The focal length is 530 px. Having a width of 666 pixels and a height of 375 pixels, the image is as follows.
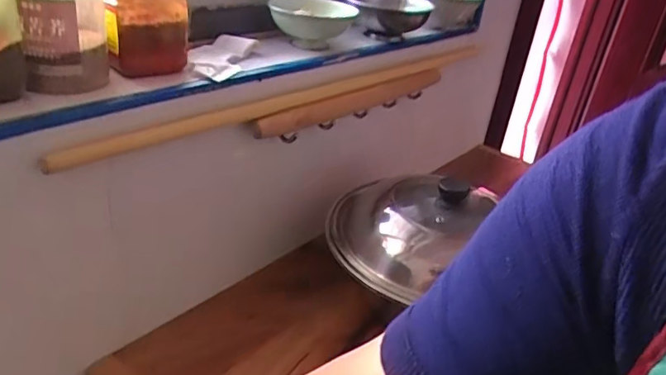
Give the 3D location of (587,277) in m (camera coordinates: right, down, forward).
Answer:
(0.099, 0.035, 0.206)

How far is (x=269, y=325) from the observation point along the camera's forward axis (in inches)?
28.33

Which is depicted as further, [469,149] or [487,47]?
[469,149]

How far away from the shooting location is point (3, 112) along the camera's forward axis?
477mm

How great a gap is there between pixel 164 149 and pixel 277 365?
0.30 meters

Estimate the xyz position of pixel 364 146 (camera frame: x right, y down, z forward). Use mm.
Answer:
(56, -71, 923)

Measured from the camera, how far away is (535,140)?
2346mm

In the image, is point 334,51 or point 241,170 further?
point 334,51

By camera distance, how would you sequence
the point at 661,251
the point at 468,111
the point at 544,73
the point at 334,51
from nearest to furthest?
the point at 661,251, the point at 334,51, the point at 468,111, the point at 544,73

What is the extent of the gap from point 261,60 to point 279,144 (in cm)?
11.6

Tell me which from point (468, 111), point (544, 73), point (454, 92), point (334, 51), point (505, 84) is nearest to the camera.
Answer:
point (334, 51)

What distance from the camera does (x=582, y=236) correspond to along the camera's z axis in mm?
205

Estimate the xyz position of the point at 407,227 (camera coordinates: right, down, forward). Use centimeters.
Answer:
(10.8, 5.8, 76.3)

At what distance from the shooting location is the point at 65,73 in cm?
51.8

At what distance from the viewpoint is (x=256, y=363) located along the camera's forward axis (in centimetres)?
66.1

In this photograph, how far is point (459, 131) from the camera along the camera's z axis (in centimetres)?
121.7

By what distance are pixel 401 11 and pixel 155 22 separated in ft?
1.49

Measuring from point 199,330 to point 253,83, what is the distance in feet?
1.07

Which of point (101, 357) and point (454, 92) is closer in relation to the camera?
point (101, 357)

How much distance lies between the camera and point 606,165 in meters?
0.21

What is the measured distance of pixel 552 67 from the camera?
2258 millimetres

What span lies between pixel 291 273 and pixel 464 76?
0.56m

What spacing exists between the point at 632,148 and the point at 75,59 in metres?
0.49
